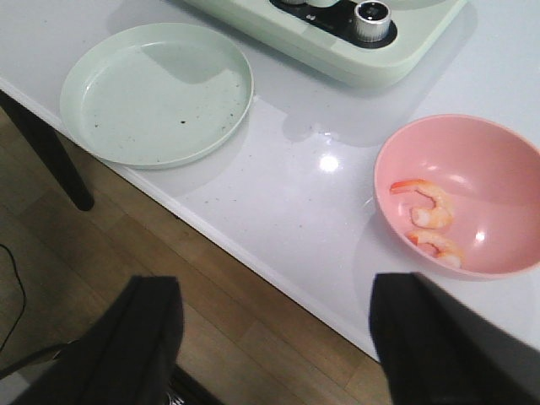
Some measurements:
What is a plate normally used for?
A plate is normally used for holding or serving food.
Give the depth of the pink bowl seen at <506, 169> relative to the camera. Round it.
34 centimetres
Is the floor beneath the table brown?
Yes, the floor beneath the table is brown.
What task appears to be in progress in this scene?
Handling food on a table
